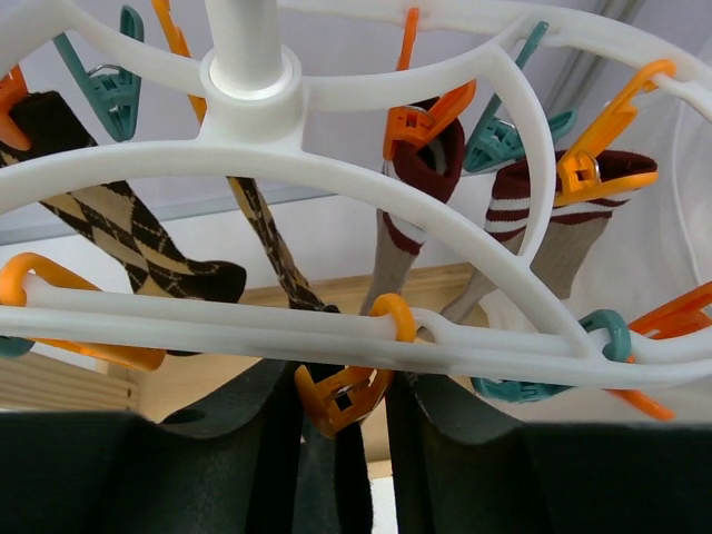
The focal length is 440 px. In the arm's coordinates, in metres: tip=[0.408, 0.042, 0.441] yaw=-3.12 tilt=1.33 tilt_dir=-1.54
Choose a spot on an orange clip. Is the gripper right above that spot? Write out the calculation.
Orange clip: pixel (339, 395)
Going straight down, the gripper lands at: (357, 441)
Gap right in the image ≈ -0.001 m
Gap up in the image ≈ -0.027 m, ignoring height (the point only appears above the landing spot because of the viewpoint)
Image right, in the arm's axes = (cos(yaw), sin(yaw)) = (cos(-3.12), sin(-3.12)) = (-1.000, -0.022)
Image up, in the arm's axes = (-sin(yaw), cos(yaw)) = (0.022, -1.000)
Move = gap right * image right + gap up * image up = -0.001 * (-1.000, -0.022) + (-0.027) * (0.022, -1.000) = (0.000, 0.027) m
Target = tip + move = (0.408, 0.042) + (0.000, 0.027) = (0.408, 0.069) m
Distance to move = sqrt(0.000^2 + 0.027^2) = 0.027 m
Lined up (within 0.02 m)? 0.027 >= 0.02, so no
